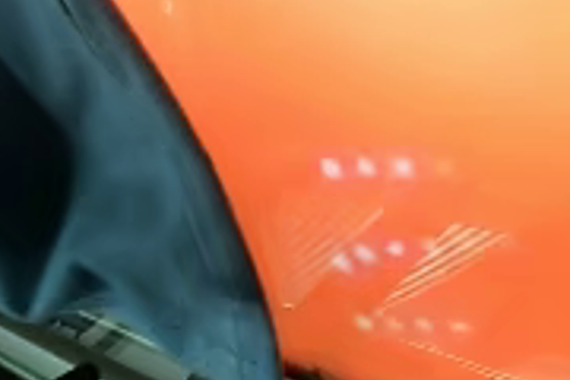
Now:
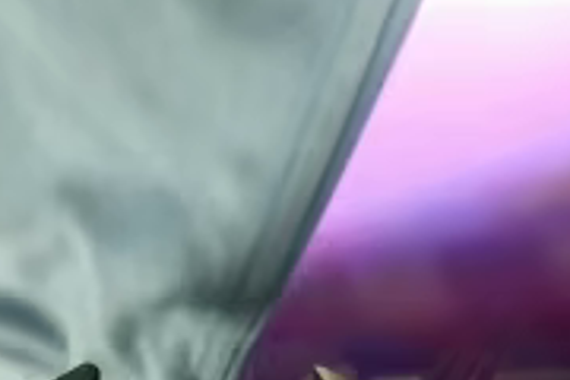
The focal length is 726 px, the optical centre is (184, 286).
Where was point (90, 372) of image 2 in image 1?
on the gripper
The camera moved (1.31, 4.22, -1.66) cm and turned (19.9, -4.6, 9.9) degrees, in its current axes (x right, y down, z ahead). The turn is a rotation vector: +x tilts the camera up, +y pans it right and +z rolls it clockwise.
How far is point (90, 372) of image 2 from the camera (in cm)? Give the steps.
In image 1: it moves with the camera, so can't triangulate
Depth ≈ 15.8 cm
